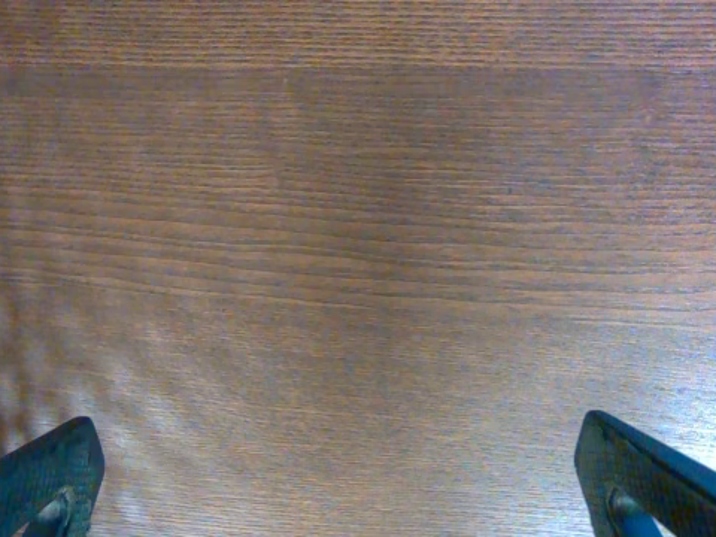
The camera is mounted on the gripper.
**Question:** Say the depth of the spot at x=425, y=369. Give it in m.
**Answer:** 0.225

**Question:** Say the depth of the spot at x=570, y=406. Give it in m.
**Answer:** 0.222

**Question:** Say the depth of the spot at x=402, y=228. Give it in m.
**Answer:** 0.216

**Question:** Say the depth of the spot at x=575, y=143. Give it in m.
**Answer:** 0.204

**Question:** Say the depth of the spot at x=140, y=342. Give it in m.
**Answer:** 0.237

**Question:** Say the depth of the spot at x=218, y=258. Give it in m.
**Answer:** 0.226

